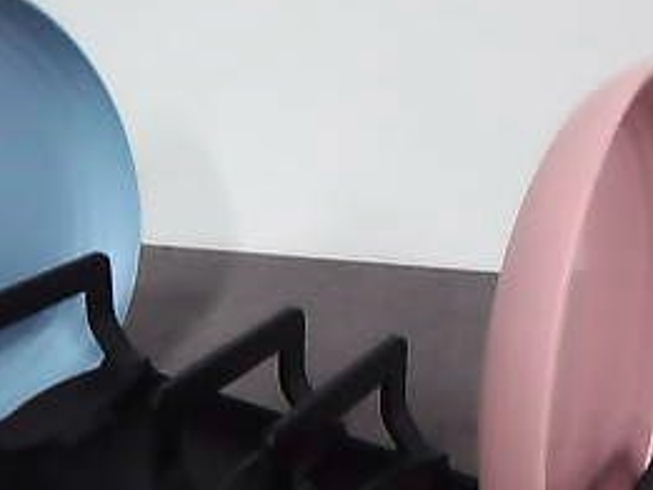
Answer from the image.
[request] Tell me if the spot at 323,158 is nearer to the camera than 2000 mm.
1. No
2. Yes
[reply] 2.
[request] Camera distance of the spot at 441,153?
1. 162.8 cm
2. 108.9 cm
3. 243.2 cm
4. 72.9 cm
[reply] 4.
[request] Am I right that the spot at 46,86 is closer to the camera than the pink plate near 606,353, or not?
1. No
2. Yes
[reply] 1.
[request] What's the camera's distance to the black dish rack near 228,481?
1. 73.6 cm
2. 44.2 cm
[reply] 2.
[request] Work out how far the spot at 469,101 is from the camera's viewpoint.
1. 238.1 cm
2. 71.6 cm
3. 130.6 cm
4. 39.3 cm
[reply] 2.
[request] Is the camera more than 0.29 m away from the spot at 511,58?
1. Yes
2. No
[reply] 1.
